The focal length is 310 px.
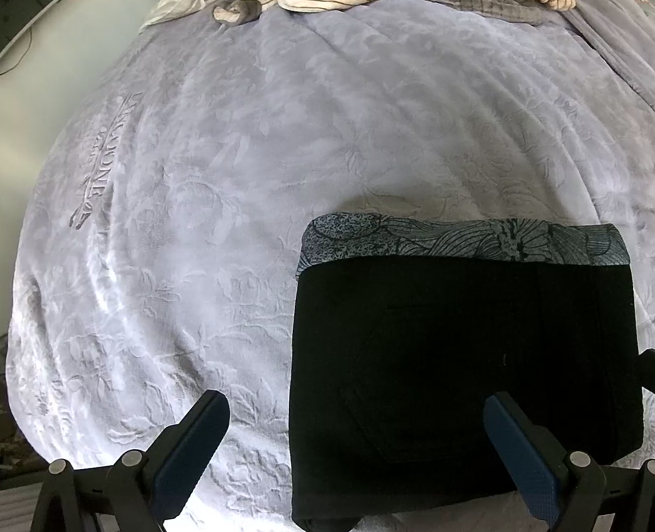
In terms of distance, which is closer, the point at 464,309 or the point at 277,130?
the point at 464,309

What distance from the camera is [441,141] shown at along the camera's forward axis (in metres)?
0.282

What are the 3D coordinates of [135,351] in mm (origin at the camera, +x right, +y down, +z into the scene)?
(-195, 79, 257)

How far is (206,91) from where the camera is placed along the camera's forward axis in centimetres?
36.9

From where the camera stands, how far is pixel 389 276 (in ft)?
0.599

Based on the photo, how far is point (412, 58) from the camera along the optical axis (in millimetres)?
332

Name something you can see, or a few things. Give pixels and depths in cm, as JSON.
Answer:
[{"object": "bed", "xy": [254, 173], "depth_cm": 30.1}]

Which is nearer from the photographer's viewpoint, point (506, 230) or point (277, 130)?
point (506, 230)

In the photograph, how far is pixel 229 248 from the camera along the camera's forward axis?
27.8cm

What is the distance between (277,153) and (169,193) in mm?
134

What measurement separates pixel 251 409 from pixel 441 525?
0.182 metres

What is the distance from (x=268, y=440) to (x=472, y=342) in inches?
6.64

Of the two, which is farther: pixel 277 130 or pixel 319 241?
pixel 277 130

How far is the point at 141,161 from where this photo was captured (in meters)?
0.348

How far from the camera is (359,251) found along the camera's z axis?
19.5 cm

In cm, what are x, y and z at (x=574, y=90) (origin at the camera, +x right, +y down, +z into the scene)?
(35.8, -28.5, 29.3)

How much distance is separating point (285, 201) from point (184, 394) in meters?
0.198

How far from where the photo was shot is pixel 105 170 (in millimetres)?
364
